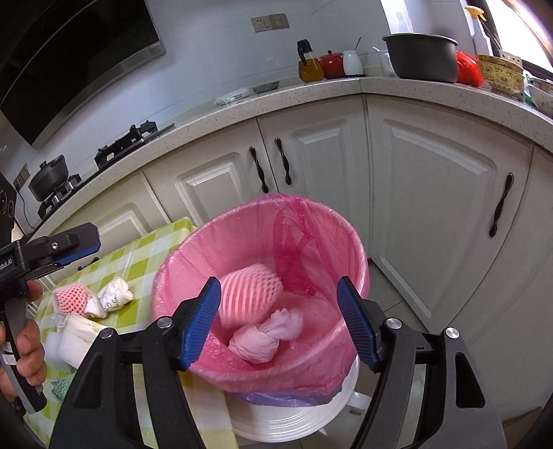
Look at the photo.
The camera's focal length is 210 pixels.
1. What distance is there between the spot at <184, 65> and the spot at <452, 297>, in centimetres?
131.5 cm.
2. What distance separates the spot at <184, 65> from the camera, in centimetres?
69.3 cm.
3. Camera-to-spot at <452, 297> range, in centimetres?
39.9 cm.
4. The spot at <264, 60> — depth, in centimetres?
78.1 cm.
